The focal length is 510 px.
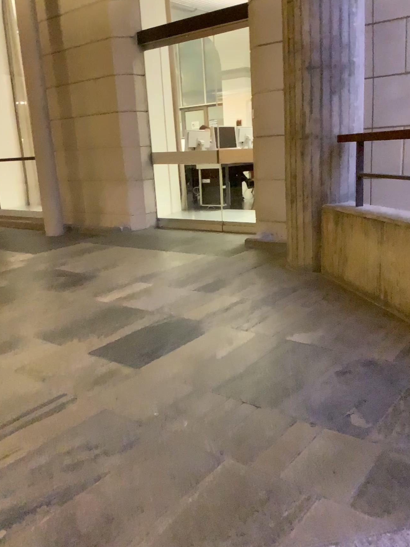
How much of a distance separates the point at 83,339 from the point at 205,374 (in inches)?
31.0

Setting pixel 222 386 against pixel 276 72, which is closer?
pixel 222 386

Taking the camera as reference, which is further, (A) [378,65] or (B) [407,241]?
(A) [378,65]

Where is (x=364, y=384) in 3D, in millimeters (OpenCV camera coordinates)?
(606, 420, 1928)

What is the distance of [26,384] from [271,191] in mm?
3086

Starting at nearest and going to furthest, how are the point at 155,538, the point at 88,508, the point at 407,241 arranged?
the point at 155,538 → the point at 88,508 → the point at 407,241

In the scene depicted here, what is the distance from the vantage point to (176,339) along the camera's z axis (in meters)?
2.51

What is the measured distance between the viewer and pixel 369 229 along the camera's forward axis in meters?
2.85

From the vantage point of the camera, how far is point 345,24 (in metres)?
3.24

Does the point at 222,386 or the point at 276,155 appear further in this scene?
the point at 276,155

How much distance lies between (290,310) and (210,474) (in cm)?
148

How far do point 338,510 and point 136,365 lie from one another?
3.79ft

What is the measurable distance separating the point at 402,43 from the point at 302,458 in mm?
3382

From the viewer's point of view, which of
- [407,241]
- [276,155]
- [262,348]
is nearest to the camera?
[262,348]

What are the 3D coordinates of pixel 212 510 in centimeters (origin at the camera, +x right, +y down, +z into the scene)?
(2, 61, 132)

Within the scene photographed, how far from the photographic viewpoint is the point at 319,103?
3.25m

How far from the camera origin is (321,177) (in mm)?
3377

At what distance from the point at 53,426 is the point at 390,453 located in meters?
1.10

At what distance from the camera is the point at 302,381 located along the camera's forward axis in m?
1.99

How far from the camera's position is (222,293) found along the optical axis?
3204 mm

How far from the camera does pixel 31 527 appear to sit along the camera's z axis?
1309 millimetres

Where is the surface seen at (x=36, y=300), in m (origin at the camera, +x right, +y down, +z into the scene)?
(-1.09, 0.18, 3.30)

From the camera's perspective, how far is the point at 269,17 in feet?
13.7
